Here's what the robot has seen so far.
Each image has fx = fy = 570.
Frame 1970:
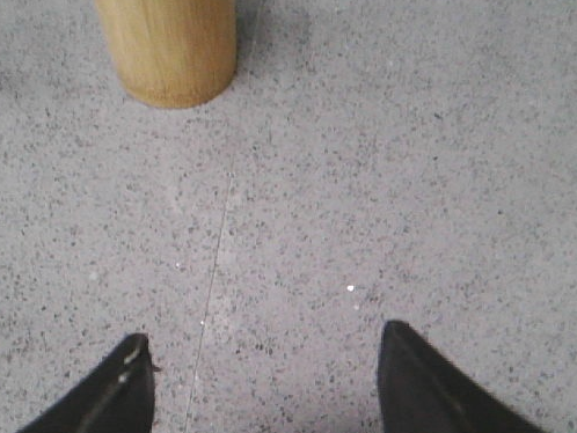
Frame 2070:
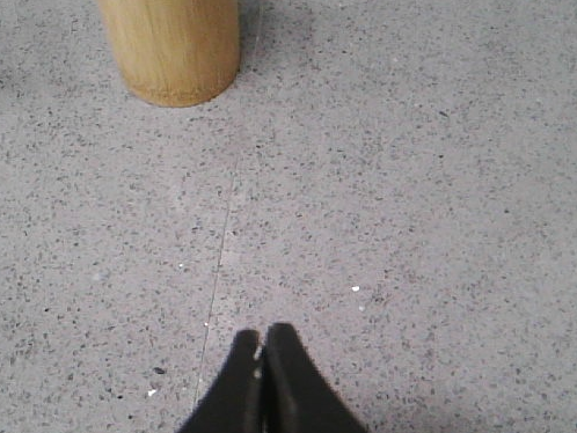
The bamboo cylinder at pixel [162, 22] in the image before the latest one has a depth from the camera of 29.4 cm.
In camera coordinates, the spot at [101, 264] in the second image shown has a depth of 29.5 cm.
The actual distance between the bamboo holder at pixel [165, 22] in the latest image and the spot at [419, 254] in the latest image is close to 17.9 cm.
